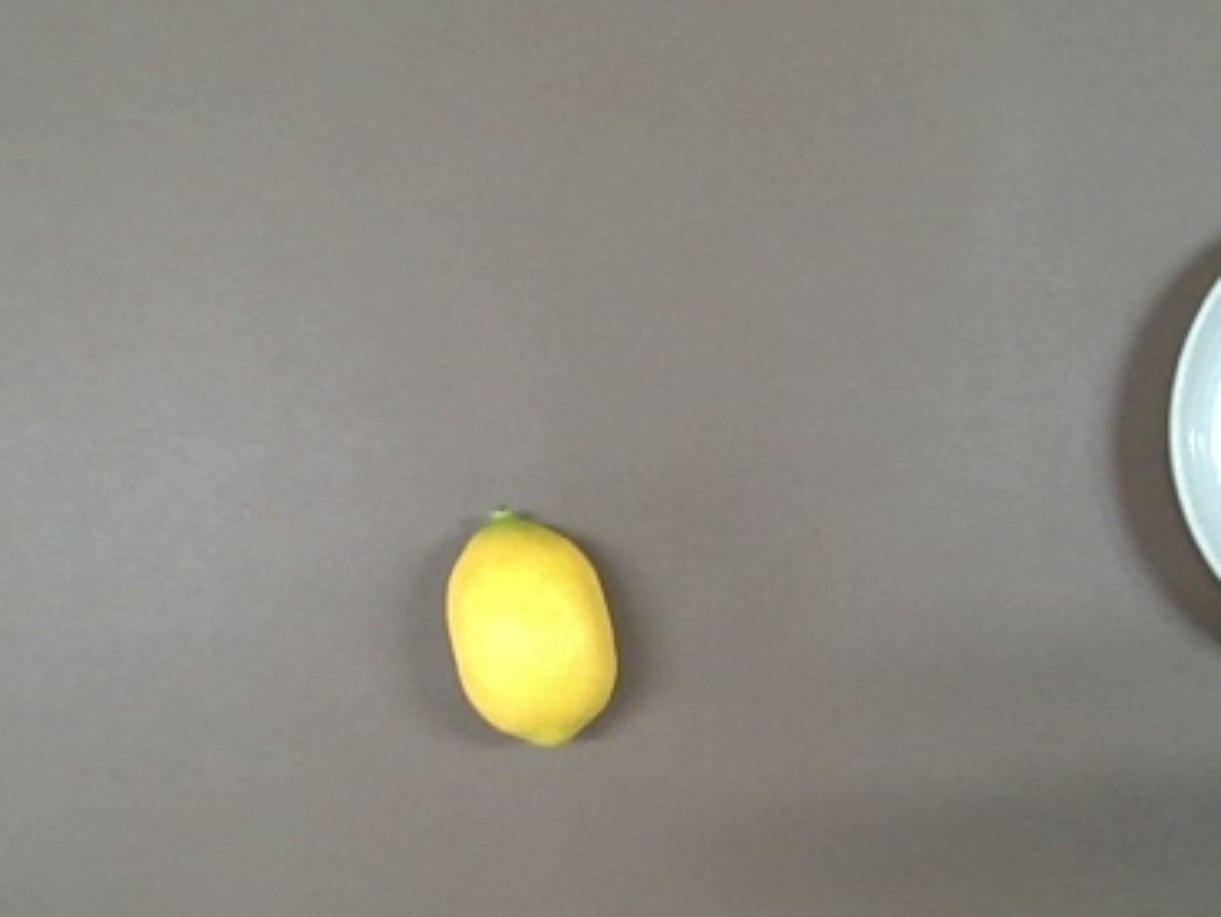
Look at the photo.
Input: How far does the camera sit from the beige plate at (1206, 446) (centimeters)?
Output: 50.9
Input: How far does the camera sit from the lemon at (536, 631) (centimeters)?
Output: 46.8
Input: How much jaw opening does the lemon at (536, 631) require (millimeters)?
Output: 62
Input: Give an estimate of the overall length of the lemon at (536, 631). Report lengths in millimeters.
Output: 94
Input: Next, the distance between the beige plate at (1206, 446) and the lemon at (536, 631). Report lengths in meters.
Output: 0.280
